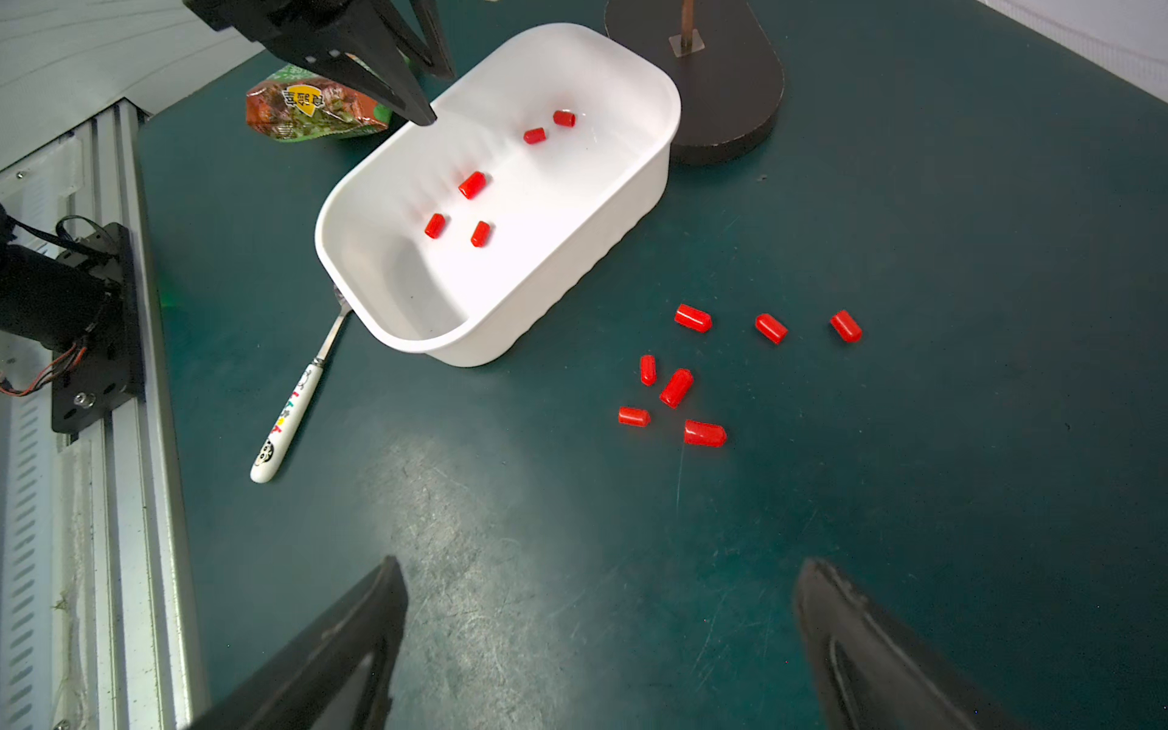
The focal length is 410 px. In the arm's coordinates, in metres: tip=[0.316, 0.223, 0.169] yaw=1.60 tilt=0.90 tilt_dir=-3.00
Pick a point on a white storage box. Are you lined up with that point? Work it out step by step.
White storage box: pixel (448, 300)
Spot straight below the gripper: (630, 571)
Gap right in the picture ≈ -0.138 m
Gap up in the picture ≈ 0.179 m
Picture right, in the arm's axes = (cos(yaw), sin(yaw)) = (cos(1.60), sin(1.60)) = (-0.029, 1.000)
Picture up, in the arm's axes = (-sin(yaw), cos(yaw)) = (-1.000, -0.029)
Move = gap right × picture right + gap up × picture up = -0.138 × (-0.029, 1.000) + 0.179 × (-1.000, -0.029) = (-0.175, -0.143) m
New position = tip + move = (0.316, 0.223) + (-0.175, -0.143) = (0.141, 0.080) m
Distance to move = √((-0.175)² + (-0.143)²) = 0.226 m
Lined up (within 0.02 m)? 0.226 ≥ 0.02, so no
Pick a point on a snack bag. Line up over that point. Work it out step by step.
Snack bag: pixel (302, 107)
Spot straight below the gripper: (630, 571)
Gap right in the picture ≈ -0.268 m
Gap up in the picture ≈ 0.333 m
Picture right, in the arm's axes = (cos(yaw), sin(yaw)) = (cos(1.60), sin(1.60)) = (-0.029, 1.000)
Picture up, in the arm's axes = (-sin(yaw), cos(yaw)) = (-1.000, -0.029)
Move = gap right × picture right + gap up × picture up = -0.268 × (-0.029, 1.000) + 0.333 × (-1.000, -0.029) = (-0.325, -0.278) m
New position = tip + move = (0.316, 0.223) + (-0.325, -0.278) = (-0.009, -0.055) m
Distance to move = √((-0.325)² + (-0.278)²) = 0.428 m
Lined up before the move (within 0.02 m)? 0.428 ≥ 0.02, so no
